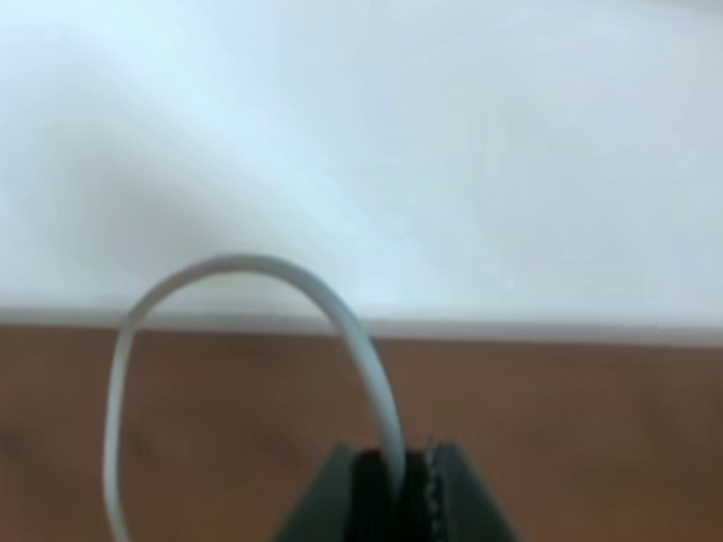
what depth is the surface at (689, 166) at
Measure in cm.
52.3 centimeters
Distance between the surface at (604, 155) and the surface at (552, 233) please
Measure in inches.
3.4 inches
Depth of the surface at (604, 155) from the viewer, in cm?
50.1 centimeters
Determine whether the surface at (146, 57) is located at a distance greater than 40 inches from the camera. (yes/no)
no
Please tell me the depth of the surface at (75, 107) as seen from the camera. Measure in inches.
16.5 inches
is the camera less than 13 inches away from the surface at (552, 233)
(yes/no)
no
